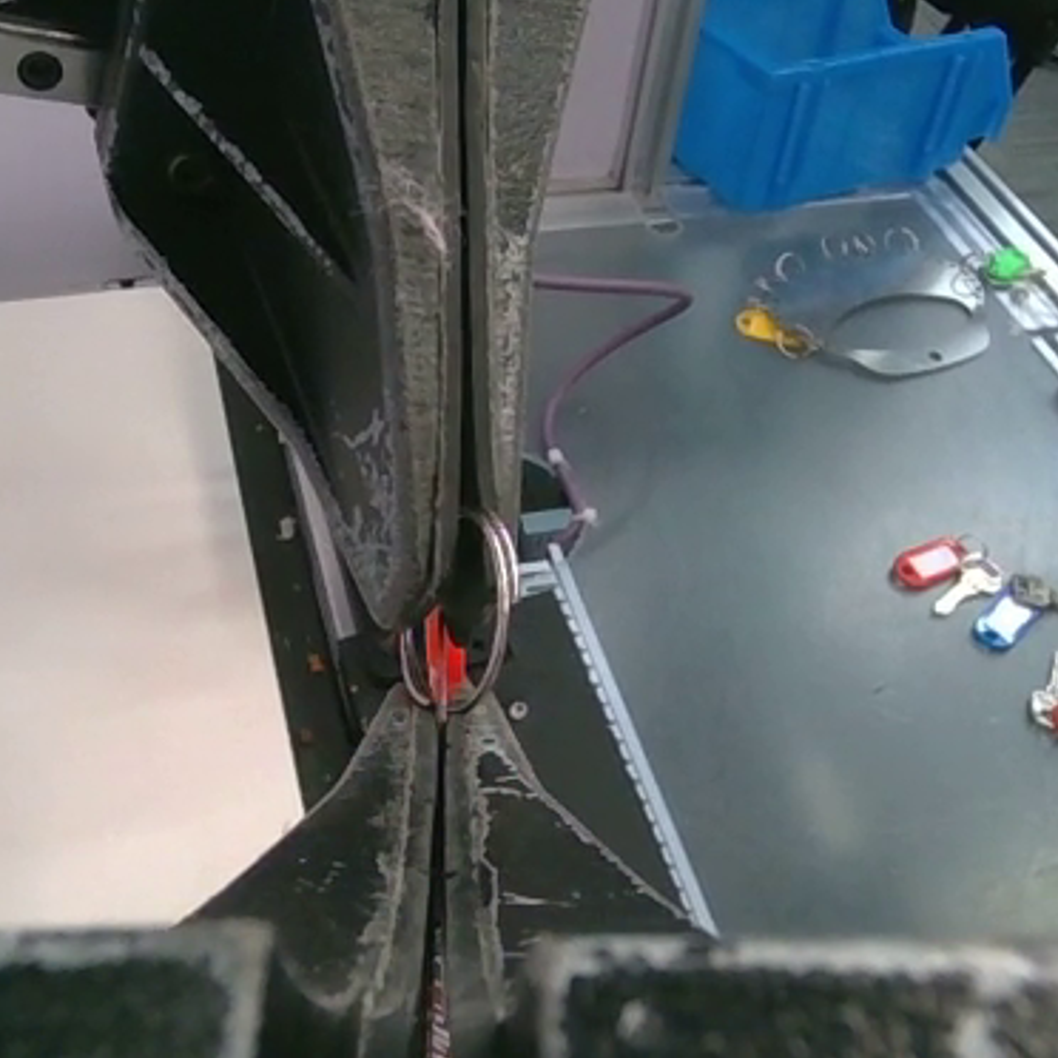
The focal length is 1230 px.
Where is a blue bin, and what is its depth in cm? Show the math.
Pixel: (829, 103)
Edge pixels: (686, 102), (1004, 54)
Size in pixels = √((1004 − 686)² + (102 − 54)²) = 322 px
Actual size ≈ 23.6 cm
Depth = focal length × actual size / size in pixels = 1230 × 23.6 / 322 = 90.1 cm
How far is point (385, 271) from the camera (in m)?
0.129
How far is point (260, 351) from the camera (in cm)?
15.8
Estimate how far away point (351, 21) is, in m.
0.123
